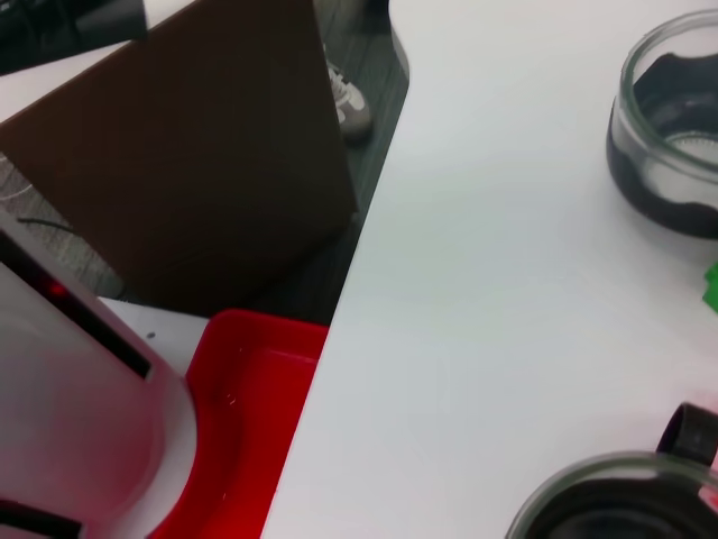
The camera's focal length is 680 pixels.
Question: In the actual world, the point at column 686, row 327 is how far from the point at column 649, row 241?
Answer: 3.6 cm.

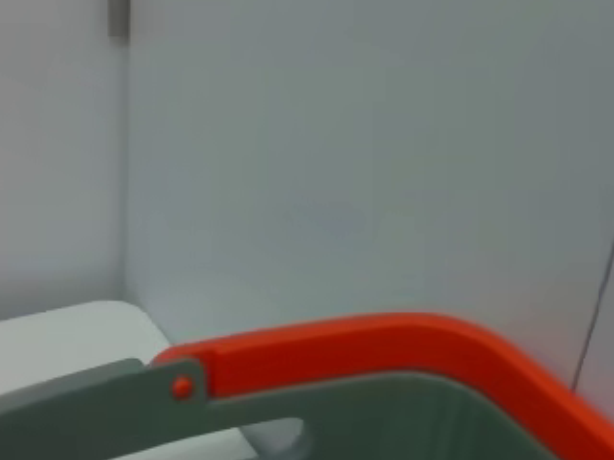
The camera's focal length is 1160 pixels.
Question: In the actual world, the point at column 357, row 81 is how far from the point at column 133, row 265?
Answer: 33.1 cm.

